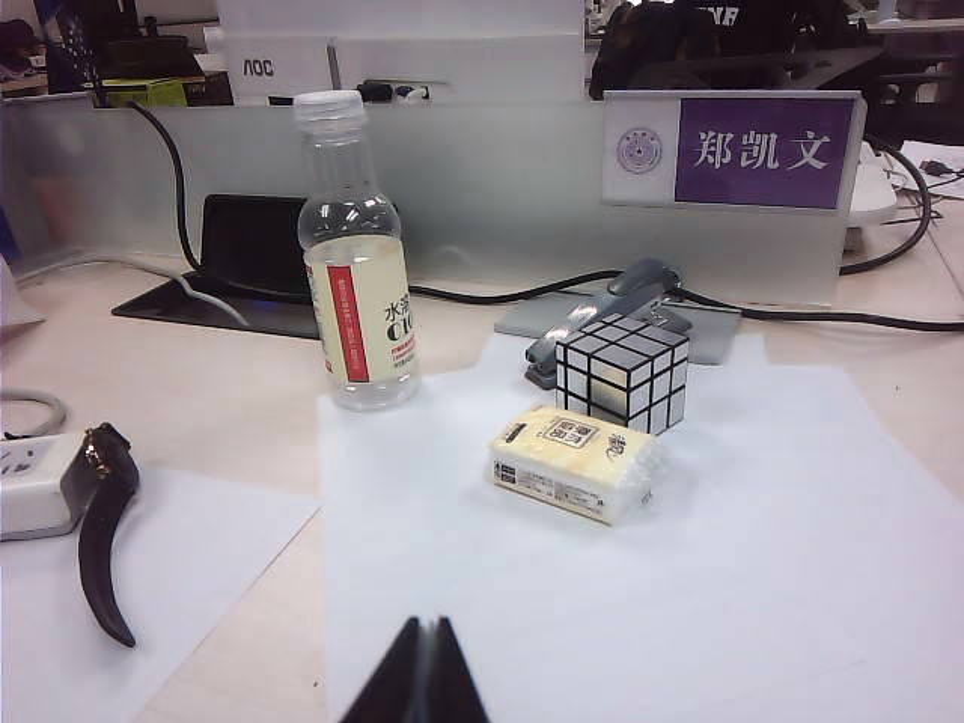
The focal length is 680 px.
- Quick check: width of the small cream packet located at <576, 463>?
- It's about 5.4cm across.
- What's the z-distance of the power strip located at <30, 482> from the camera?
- It's roughly 36.3cm from the lens.
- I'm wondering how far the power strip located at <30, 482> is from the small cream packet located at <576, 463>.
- Close to 28.8cm.
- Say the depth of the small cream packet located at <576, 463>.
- Maybe 35.6cm.
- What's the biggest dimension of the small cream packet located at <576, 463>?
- Maybe 8.6cm.
